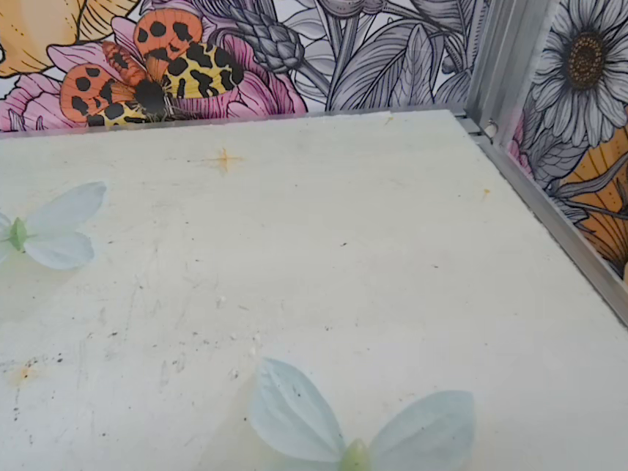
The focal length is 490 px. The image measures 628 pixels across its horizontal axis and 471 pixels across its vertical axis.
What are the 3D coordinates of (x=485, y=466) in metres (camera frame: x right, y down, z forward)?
(0.073, 0.093, 0.208)

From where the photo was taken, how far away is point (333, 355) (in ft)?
0.80

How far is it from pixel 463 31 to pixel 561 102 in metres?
0.10

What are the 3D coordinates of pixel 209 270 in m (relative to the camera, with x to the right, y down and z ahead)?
(-0.062, 0.020, 0.284)

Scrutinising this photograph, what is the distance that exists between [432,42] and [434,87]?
41 mm

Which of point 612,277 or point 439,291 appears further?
point 612,277

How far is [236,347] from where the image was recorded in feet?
0.80

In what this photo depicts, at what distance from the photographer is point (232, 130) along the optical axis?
15.78 inches

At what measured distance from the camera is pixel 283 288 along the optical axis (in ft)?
0.91

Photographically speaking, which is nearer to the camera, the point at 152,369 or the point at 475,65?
the point at 152,369

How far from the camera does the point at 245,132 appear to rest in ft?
1.31

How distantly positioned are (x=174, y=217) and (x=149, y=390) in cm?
12.2

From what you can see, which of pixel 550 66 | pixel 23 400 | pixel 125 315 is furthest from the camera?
pixel 550 66

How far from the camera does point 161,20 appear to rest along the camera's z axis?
1.280 feet

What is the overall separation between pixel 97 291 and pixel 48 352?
4.1cm

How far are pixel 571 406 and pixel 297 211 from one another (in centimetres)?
18.7

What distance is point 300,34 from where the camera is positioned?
42.1 cm

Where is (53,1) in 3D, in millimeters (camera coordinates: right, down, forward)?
(-193, -161, 365)

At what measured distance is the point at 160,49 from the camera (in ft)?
1.32

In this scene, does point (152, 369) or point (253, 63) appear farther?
point (253, 63)

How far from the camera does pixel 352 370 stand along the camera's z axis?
239 millimetres

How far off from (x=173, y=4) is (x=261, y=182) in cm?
15.4

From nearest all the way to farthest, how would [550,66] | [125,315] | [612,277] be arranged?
1. [125,315]
2. [612,277]
3. [550,66]
